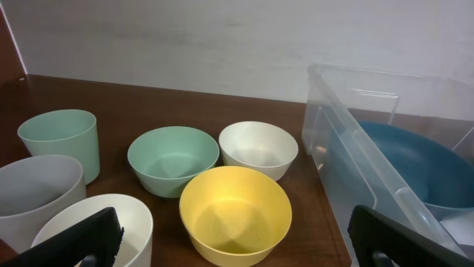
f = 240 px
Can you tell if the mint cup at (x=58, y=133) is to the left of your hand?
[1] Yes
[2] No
[1] Yes
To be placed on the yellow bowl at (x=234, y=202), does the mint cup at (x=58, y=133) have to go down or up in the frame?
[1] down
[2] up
[1] down
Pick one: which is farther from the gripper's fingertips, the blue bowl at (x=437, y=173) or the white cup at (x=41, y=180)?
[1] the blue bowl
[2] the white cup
[1] the blue bowl
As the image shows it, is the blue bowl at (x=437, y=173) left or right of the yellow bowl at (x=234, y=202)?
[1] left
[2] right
[2] right
